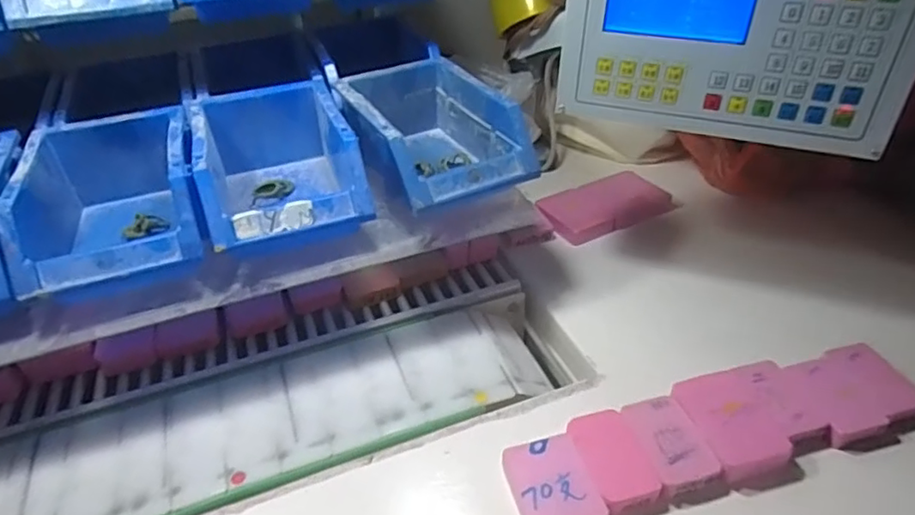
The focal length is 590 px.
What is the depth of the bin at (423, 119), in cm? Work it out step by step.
Endpoints: (367, 155), (518, 104)
Physical span ≈ 14.7 cm
Apparent span = √((518 - 367)² + (155 - 104)²) = 159 px
Distance from the camera = focal length · physical span / apparent span = 590 · 14.7 / 159 = 54.5 cm
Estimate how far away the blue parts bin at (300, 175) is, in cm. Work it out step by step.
Endpoints: (193, 178), (359, 148)
Physical span ≈ 14.5 cm
Apparent span = √((359 - 193)² + (178 - 148)²) = 169 px
Distance from the camera = focal length · physical span / apparent span = 590 · 14.5 / 169 = 50.6 cm
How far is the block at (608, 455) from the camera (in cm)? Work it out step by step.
Endpoints: (591, 413), (639, 504)
Physical span ≈ 7.5 cm
Apparent span = √((639 - 591)² + (504 - 413)²) = 103 px
Distance from the camera = focal length · physical span / apparent span = 590 · 7.5 / 103 = 43.0 cm
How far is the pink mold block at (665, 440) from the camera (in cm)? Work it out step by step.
Endpoints: (649, 399), (696, 489)
Physical span ≈ 7.6 cm
Apparent span = √((696 - 649)² + (489 - 399)²) = 102 px
Distance from the camera = focal length · physical span / apparent span = 590 · 7.6 / 102 = 44.0 cm
